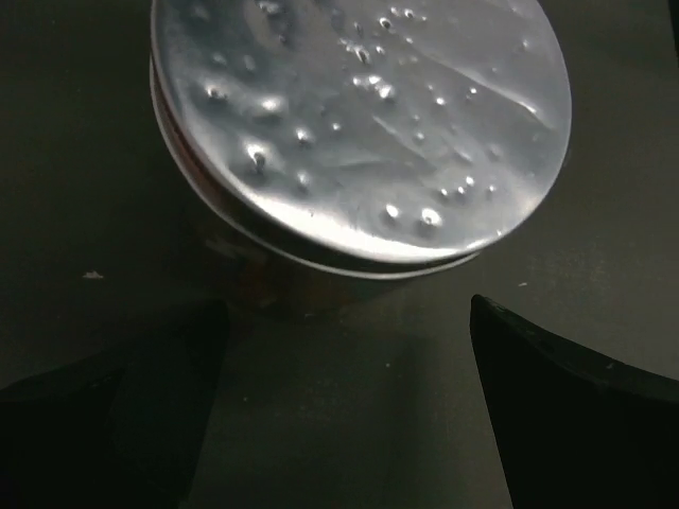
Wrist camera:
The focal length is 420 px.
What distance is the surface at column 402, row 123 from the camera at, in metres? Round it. 0.07 m
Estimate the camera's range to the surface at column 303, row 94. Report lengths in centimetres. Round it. 7 cm
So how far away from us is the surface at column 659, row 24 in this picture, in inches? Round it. 11 in
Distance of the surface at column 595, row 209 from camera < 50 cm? Yes
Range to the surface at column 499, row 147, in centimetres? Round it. 8 cm
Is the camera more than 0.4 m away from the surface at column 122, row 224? No
